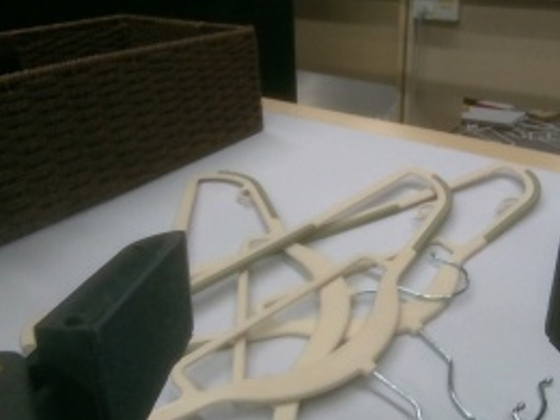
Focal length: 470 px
which of the surface at 147,263 and the surface at 345,339 does the camera see from farther away
the surface at 345,339
Point to any silver hooks.
474,418
